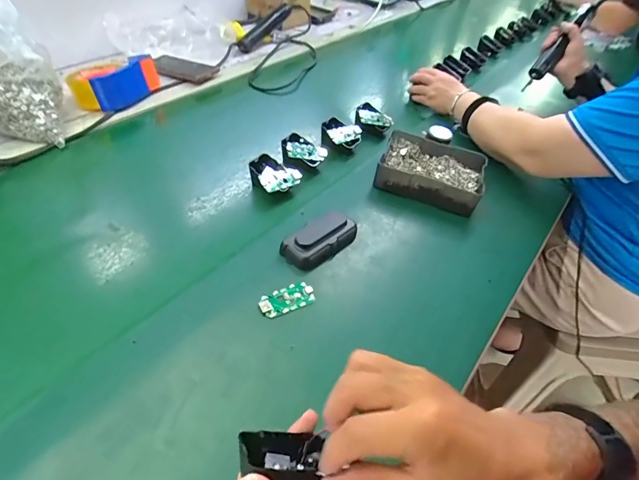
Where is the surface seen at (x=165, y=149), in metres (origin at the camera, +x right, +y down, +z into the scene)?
(-0.330, -0.195, 0.836)

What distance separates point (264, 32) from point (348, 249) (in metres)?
0.76

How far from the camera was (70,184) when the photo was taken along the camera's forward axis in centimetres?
72.6

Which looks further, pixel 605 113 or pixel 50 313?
pixel 50 313

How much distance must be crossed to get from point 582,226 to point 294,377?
60.1cm

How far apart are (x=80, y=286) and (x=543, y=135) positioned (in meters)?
0.90

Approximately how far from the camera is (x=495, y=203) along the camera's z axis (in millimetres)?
639

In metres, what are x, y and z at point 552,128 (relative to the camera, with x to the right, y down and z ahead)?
(0.378, -0.180, 0.629)

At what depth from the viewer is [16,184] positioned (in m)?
0.65

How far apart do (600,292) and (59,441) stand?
808mm

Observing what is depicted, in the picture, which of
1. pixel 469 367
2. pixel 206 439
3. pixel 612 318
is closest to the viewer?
pixel 206 439

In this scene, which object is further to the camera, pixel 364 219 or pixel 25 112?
pixel 25 112

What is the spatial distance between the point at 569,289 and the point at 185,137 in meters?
0.82

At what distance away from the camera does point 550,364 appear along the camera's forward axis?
0.79m

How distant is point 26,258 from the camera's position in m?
0.69

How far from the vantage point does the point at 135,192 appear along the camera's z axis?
2.719 feet

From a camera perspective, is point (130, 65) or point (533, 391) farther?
point (533, 391)

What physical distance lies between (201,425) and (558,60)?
95.5 centimetres

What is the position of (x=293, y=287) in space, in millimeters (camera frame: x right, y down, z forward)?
(-30, 56, 461)

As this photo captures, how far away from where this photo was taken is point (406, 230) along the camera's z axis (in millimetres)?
569

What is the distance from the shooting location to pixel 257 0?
1.13 m

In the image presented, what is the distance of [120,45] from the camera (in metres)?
0.89

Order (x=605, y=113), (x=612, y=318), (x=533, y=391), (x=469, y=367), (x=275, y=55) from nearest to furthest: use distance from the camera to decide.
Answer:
(x=469, y=367) < (x=605, y=113) < (x=612, y=318) < (x=533, y=391) < (x=275, y=55)
